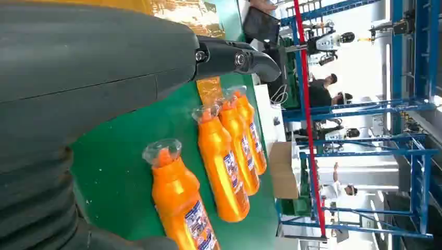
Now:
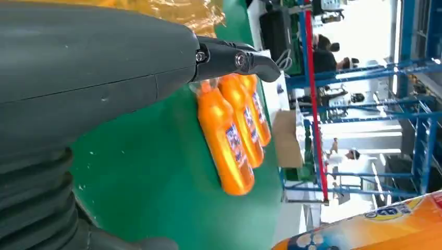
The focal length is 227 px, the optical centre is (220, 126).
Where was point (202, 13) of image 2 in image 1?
hidden
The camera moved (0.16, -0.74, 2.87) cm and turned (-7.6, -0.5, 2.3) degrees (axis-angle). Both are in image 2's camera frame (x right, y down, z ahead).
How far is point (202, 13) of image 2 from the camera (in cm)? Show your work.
In image 1: hidden, so can't triangulate
Depth by eye ≈ 48.0 cm
